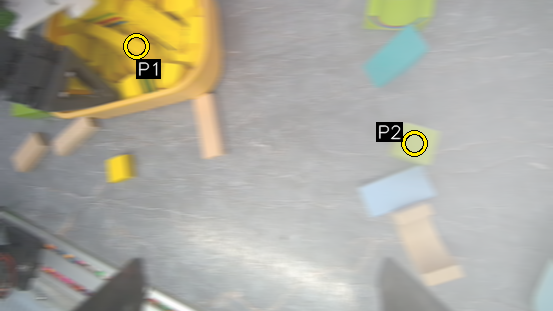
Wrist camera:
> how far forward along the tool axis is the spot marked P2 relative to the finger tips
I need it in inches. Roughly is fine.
5 inches or so.
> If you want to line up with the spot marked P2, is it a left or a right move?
right
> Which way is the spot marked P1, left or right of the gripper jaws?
Left!
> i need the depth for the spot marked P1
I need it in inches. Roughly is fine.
I'd say 12 inches.
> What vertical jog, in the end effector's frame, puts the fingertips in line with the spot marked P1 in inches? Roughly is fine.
Moving 2 inches up aligns it.
